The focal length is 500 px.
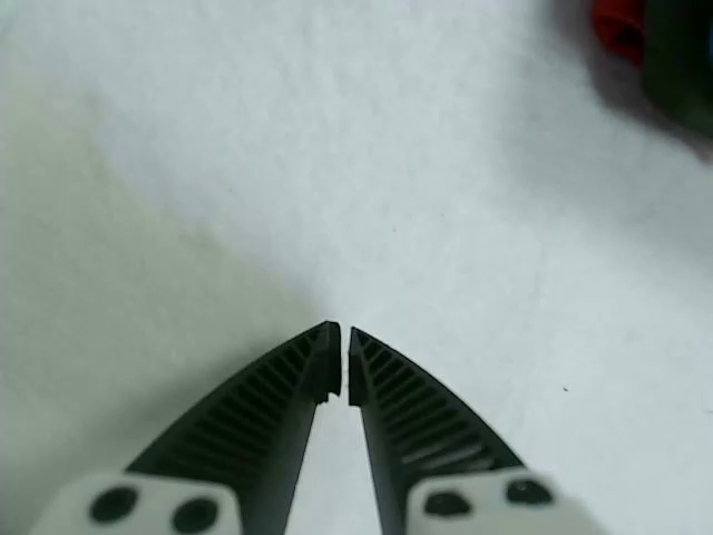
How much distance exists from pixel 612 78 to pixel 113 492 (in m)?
0.17

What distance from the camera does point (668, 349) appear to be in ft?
0.54

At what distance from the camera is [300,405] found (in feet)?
0.35

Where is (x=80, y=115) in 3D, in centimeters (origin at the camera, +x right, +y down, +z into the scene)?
(-7.1, -3.8, 12.4)

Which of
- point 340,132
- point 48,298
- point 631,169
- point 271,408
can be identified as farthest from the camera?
point 631,169

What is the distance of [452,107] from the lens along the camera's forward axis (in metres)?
0.15

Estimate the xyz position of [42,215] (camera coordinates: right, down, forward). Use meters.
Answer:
(-0.078, -0.013, 0.121)

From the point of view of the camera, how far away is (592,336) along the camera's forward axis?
0.516 ft

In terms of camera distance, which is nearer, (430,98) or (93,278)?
(93,278)

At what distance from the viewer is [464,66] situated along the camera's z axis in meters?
0.15

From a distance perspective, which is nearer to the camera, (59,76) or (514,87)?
(59,76)

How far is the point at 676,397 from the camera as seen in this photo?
0.538 feet

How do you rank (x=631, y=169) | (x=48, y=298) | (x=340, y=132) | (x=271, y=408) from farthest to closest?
(x=631, y=169) → (x=340, y=132) → (x=48, y=298) → (x=271, y=408)

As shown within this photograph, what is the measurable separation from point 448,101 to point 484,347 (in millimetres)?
73

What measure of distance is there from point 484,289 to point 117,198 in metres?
0.10

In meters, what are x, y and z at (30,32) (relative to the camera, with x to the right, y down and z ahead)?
(-0.083, -0.057, 0.122)

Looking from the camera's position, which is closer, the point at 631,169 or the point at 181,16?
the point at 181,16

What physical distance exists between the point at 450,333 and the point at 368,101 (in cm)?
7.1

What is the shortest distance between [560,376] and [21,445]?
0.474ft

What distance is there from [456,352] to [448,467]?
6.4cm

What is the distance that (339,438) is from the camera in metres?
0.14

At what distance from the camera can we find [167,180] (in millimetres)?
128

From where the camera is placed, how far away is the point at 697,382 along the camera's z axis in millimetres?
166
